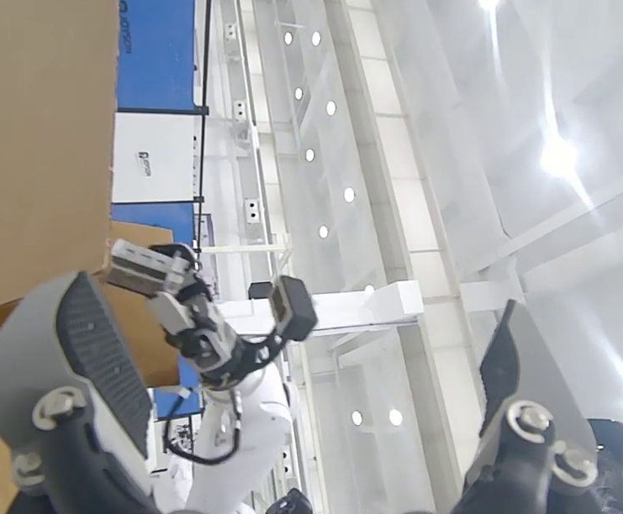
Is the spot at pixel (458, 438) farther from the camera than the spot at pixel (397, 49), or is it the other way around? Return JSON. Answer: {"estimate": "spot at pixel (397, 49)"}
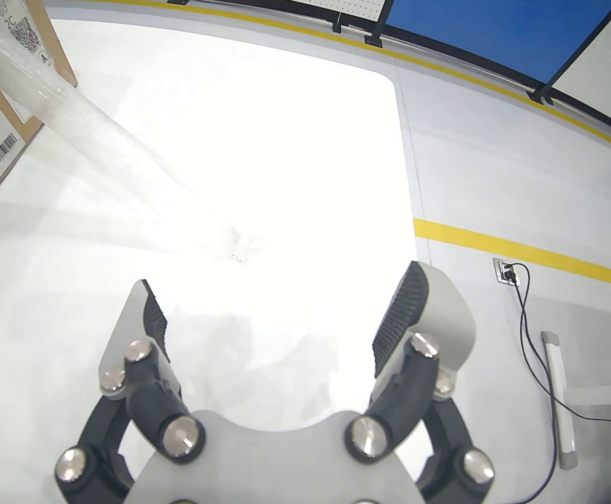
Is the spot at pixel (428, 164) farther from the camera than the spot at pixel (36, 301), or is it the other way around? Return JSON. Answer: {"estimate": "spot at pixel (428, 164)"}
